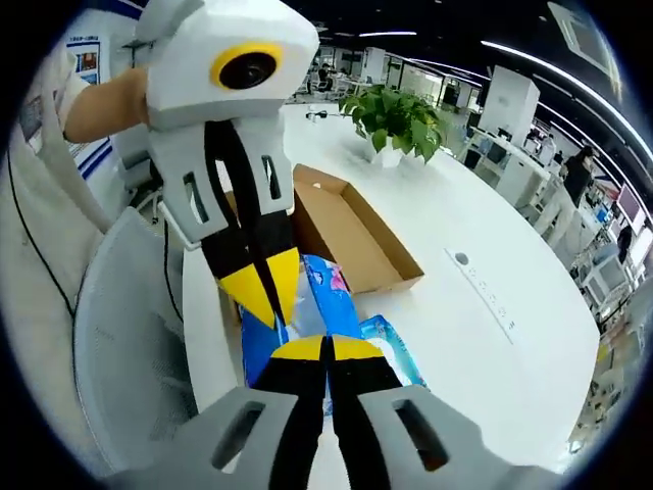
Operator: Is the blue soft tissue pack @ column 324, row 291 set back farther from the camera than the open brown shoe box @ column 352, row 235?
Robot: No
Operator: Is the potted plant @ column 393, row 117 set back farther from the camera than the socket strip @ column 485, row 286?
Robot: Yes
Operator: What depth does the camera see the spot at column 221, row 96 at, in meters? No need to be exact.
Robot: 0.07
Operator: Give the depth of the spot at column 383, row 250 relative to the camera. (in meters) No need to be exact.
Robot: 0.41
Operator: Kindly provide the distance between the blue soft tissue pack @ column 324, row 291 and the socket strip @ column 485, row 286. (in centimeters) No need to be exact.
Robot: 44
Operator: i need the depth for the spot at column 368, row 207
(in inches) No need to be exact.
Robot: 18
